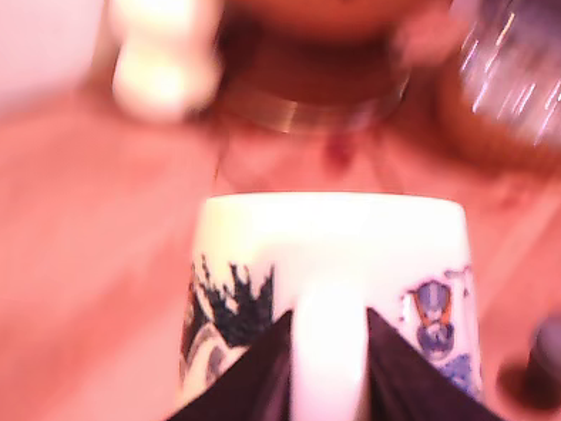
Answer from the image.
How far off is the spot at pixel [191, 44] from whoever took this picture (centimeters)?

45.7

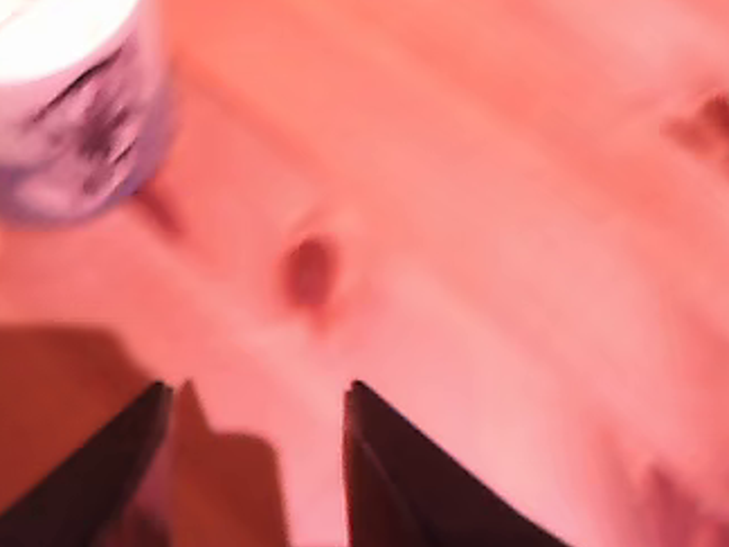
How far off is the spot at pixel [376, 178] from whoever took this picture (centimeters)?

33.0

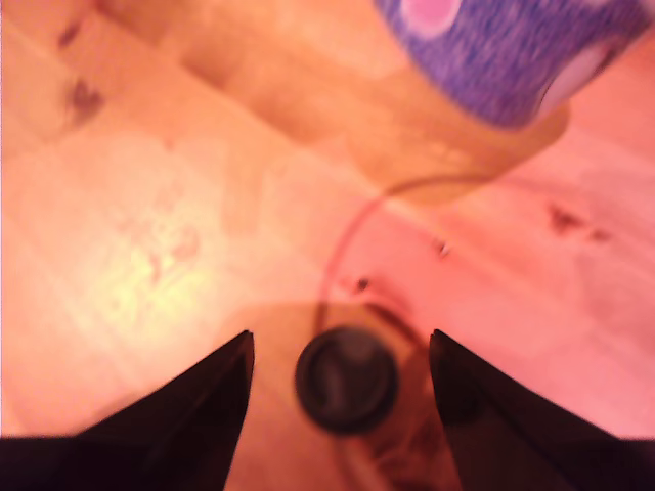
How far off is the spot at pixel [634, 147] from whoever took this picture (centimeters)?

21.9

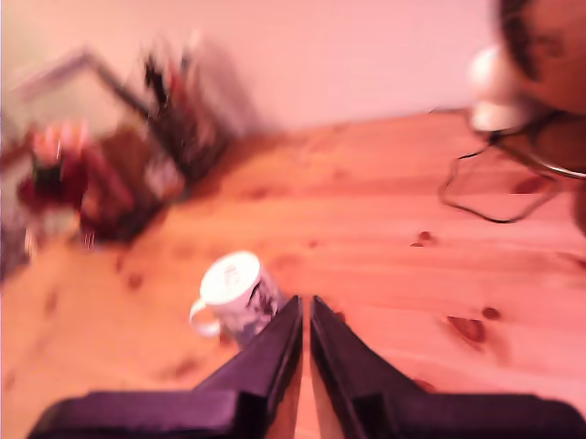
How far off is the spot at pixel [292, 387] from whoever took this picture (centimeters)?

10.6

